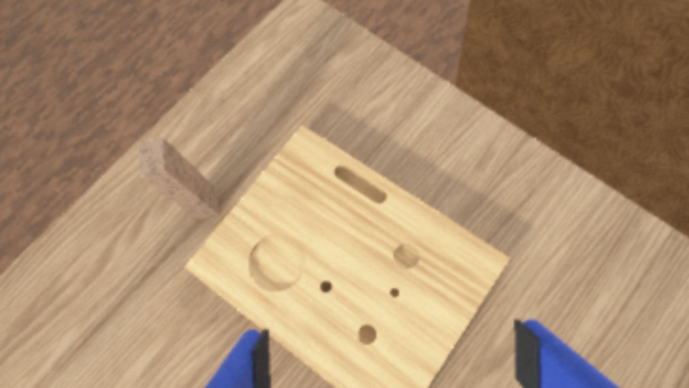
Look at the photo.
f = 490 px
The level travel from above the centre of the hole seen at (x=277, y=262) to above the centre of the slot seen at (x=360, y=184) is 0.08 m.
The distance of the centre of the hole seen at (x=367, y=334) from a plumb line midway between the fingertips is 0.03 m.
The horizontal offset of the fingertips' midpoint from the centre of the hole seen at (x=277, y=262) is 0.11 m.
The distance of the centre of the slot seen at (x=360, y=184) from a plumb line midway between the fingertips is 0.12 m.
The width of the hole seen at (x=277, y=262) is 0.04 m.
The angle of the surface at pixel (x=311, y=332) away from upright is 90°.
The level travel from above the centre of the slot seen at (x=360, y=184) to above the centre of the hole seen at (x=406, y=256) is 0.06 m.
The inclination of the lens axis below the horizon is 69°.
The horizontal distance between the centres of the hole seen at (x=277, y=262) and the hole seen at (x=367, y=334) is 0.08 m.
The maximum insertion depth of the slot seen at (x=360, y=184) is 0.01 m.
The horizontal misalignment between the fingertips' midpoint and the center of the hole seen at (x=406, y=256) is 0.07 m.
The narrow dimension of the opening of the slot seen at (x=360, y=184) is 0.01 m.
